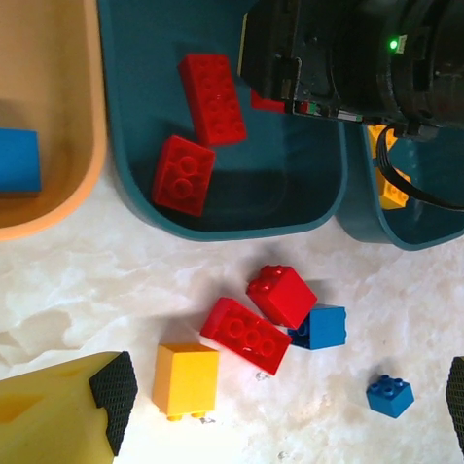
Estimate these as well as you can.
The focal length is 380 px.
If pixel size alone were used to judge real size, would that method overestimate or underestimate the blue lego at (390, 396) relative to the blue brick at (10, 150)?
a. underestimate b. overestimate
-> a. underestimate
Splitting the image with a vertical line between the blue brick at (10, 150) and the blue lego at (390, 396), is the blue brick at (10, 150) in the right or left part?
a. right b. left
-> b. left
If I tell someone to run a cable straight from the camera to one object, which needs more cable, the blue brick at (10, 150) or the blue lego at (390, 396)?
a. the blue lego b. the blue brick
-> a. the blue lego
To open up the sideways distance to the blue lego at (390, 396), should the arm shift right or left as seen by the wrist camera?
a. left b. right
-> a. left
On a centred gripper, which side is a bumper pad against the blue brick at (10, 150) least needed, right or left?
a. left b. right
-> b. right
